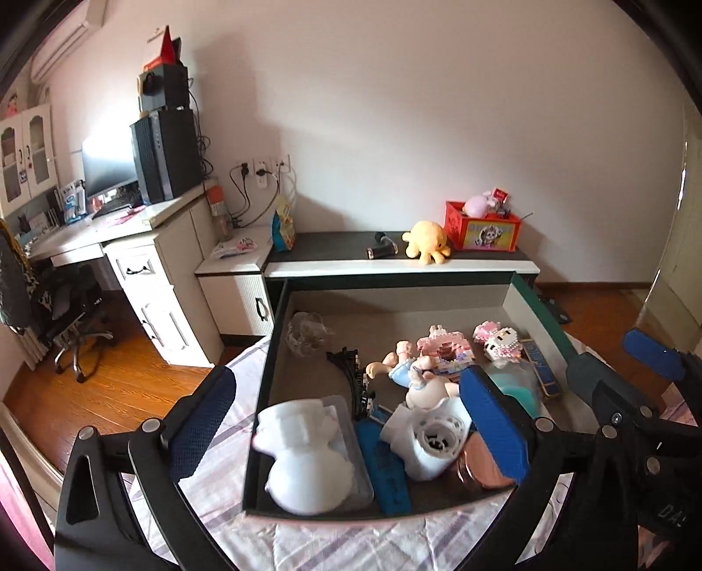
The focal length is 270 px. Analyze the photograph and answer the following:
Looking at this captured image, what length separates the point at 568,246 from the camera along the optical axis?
4.139ft

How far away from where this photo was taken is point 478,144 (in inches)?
39.46

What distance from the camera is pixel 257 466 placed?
129 millimetres

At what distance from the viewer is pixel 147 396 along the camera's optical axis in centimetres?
92.1

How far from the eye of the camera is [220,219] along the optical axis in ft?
3.557

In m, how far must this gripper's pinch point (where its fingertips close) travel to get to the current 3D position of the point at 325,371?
0.120

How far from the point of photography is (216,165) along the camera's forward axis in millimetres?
1061

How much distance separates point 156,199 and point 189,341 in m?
0.588

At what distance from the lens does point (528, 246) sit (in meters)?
1.280

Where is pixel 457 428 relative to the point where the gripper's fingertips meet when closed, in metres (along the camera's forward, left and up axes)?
(0.018, -0.073, -0.056)

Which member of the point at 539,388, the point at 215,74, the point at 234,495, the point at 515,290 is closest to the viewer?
the point at 234,495

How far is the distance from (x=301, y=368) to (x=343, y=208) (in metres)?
1.054

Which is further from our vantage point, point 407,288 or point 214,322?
point 214,322

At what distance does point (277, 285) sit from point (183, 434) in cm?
96.2

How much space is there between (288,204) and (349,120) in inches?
18.34

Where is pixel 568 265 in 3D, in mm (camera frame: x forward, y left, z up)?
(1337, -1481, 160)

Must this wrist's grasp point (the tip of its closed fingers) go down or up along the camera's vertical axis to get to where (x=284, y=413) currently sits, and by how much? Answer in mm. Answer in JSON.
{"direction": "down", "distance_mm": 28}

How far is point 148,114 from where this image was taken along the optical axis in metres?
0.627

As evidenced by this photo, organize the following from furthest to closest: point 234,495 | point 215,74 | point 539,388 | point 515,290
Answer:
point 215,74, point 515,290, point 539,388, point 234,495

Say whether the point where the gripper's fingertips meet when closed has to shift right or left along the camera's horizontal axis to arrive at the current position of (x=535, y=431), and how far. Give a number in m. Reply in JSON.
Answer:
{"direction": "right", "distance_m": 0.061}

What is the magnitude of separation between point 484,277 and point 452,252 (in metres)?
0.841

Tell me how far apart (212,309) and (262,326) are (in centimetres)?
23.7

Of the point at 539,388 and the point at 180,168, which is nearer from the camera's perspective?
the point at 539,388

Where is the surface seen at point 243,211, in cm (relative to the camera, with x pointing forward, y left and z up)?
(117.2, 47.6, 36.6)

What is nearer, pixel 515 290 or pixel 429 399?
pixel 429 399

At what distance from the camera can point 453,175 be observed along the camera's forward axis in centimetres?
109.4

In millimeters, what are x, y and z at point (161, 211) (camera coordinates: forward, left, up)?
(730, 617, 264)
